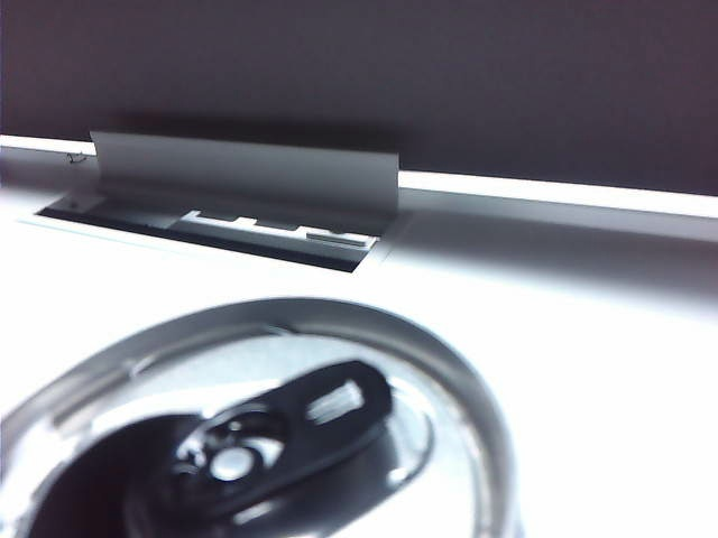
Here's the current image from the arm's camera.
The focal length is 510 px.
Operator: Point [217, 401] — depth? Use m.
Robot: approx. 0.285 meters
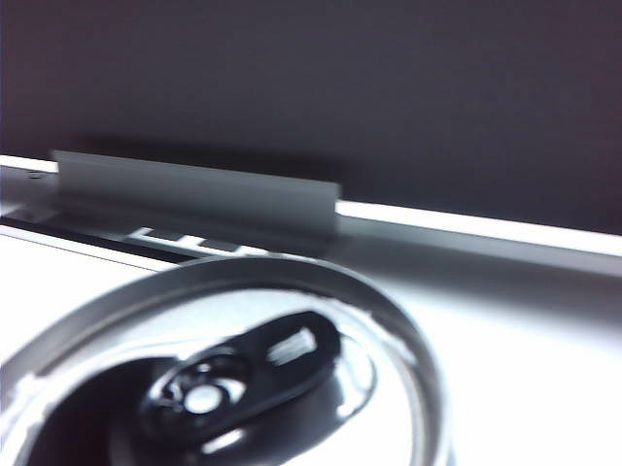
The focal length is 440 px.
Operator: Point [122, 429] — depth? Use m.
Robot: approx. 0.239 meters
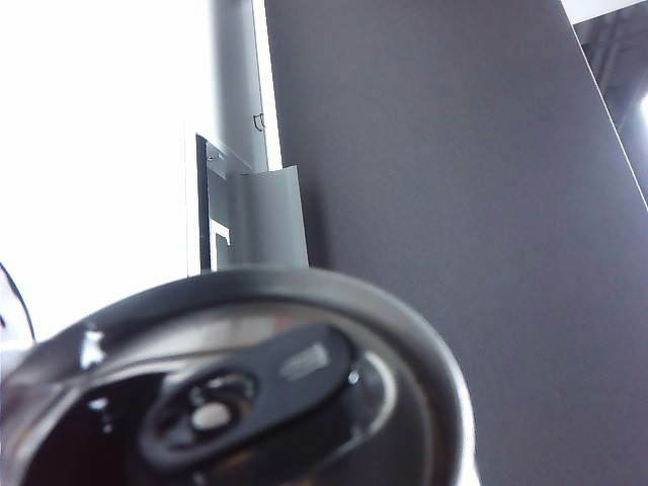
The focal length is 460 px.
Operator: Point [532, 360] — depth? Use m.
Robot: approx. 0.371 meters
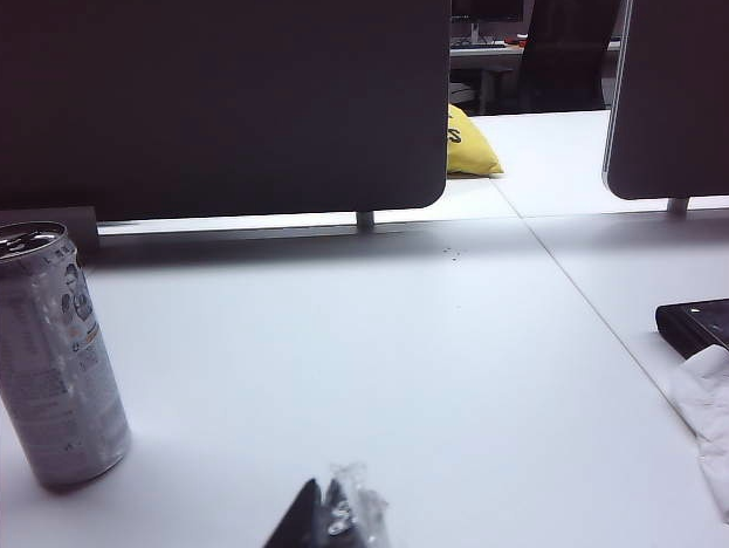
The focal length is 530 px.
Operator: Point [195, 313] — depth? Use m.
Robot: approx. 0.503 meters
